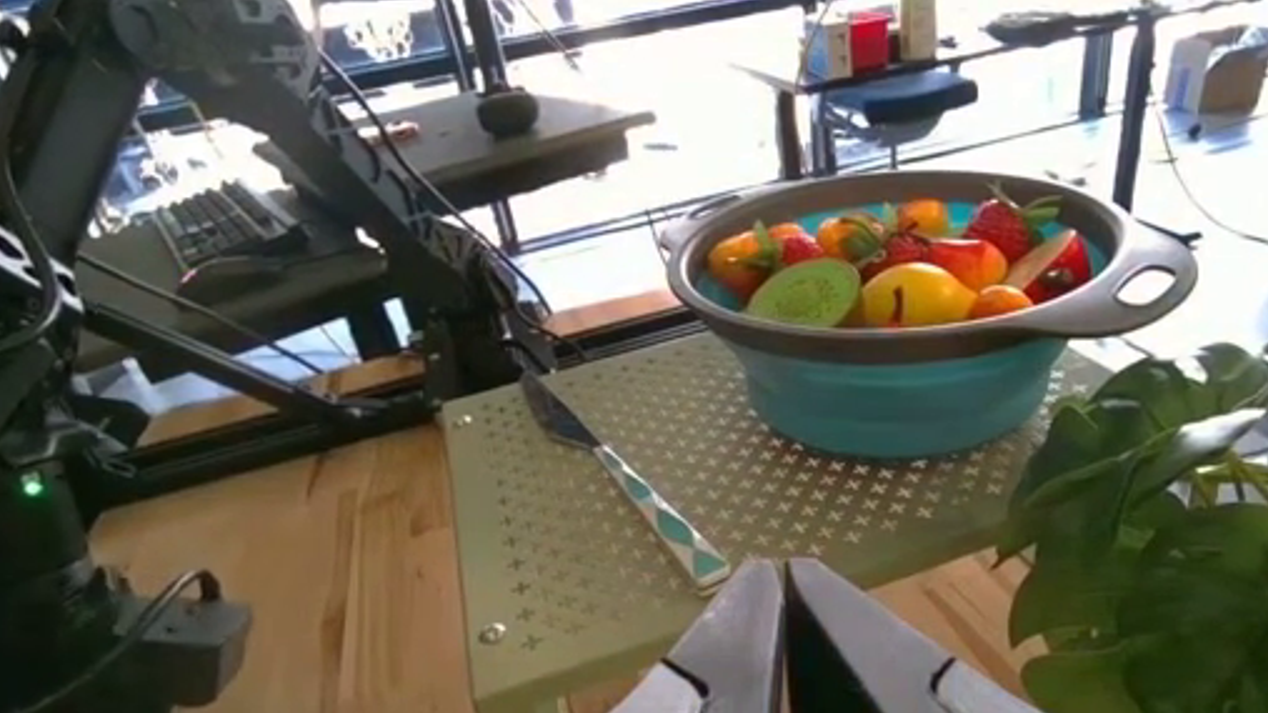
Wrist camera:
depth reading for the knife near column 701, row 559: 304 mm
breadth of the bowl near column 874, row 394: 171 mm
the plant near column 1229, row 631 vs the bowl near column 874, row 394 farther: the bowl
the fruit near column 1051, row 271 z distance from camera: 321 mm
